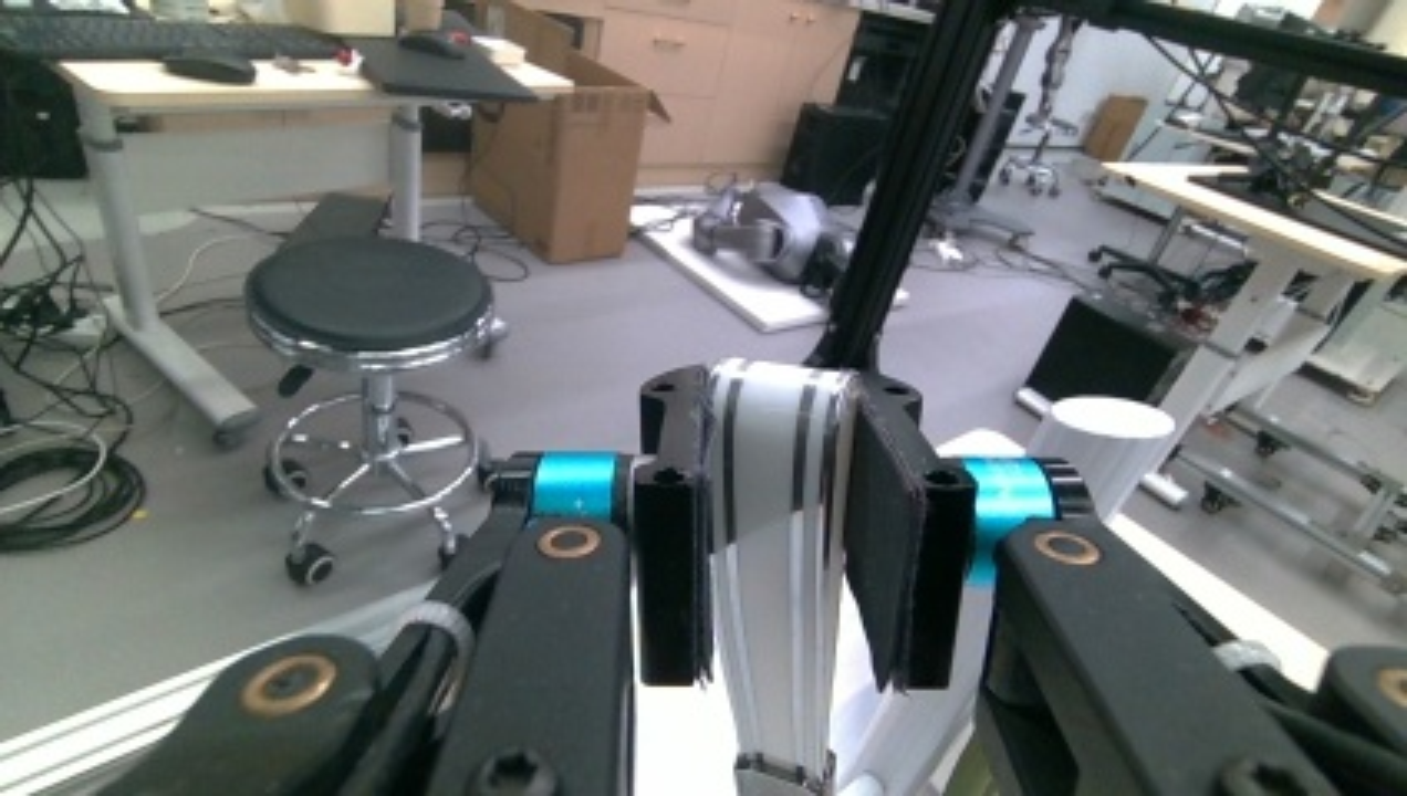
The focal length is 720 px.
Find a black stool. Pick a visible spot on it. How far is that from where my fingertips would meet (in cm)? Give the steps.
Where the fingertips would meet: pixel (769, 436), depth ≈ 11.2 cm
Black stool: pixel (370, 306), depth ≈ 92.6 cm
Ahead = object depth − fingertip depth = 92.6 − 11.2 = 81.4 cm
Right of the fingertips ≈ -43.8 cm
Down from the fingertips ≈ -11.9 cm
Total distance = √(ahead² + right² + down²) = √(81.4² + (-43.8)² + (-11.9)²) = 93.2 cm
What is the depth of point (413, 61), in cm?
118.5
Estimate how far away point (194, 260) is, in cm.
173.2
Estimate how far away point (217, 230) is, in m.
1.87
